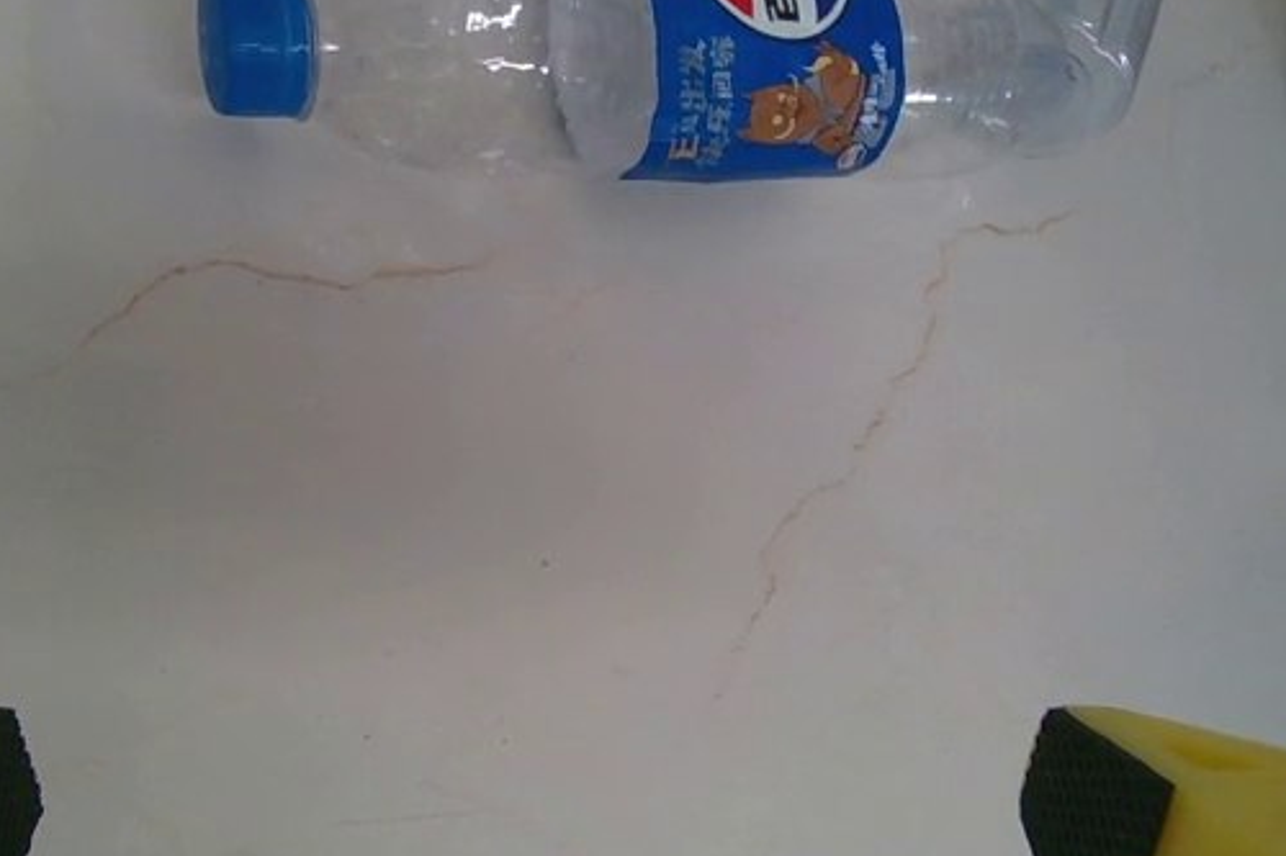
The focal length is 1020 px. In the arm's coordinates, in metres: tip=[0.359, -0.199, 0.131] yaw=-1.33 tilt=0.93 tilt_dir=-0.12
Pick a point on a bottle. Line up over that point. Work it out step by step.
Bottle: at (495, 37)
Spot straight below the gripper: (268, 788)
Offset right in the picture ≈ 0.028 m
Offset up in the picture ≈ 0.151 m
Picture right, in the arm's axes = (cos(yaw), sin(yaw)) = (cos(-1.33), sin(-1.33)) = (0.238, -0.971)
Picture up, in the arm's axes = (-sin(yaw), cos(yaw)) = (0.971, 0.238)
Move = offset right · picture right + offset up · picture up = 0.028 · (0.238, -0.971) + 0.151 · (0.971, 0.238) = (0.153, 0.009) m
Goal = tip + move = (0.359, -0.199) + (0.153, 0.009) = (0.512, -0.190) m
Distance to move = √(0.153² + 0.009²) = 0.153 m
Lined up to begin with (within 0.02 m)? 0.153 ≥ 0.02, so no
